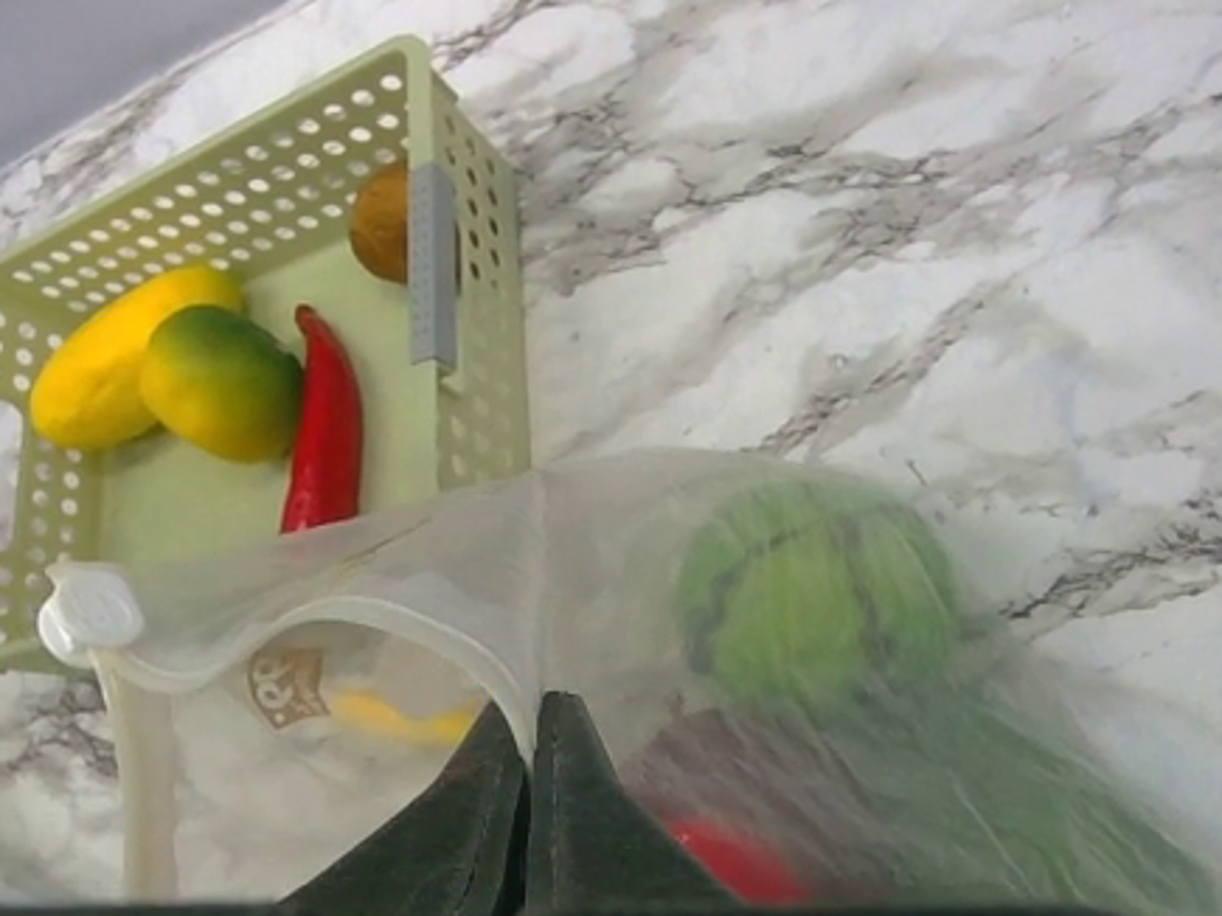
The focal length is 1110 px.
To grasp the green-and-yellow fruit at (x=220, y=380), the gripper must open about 6.9 centimetres.
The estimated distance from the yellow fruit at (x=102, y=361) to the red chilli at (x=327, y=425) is 13.1 centimetres.
